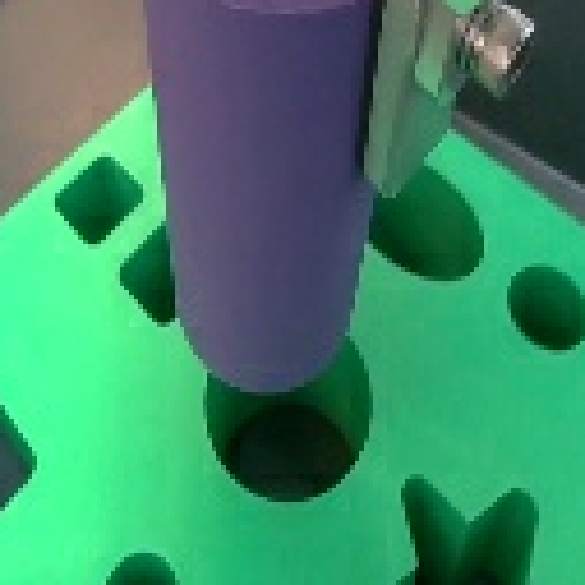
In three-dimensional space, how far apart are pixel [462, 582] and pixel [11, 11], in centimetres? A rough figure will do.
33 centimetres
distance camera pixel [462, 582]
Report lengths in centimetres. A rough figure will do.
25 centimetres
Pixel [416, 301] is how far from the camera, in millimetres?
249 millimetres
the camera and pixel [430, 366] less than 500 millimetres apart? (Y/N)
Y
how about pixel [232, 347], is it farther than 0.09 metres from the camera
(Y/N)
Y
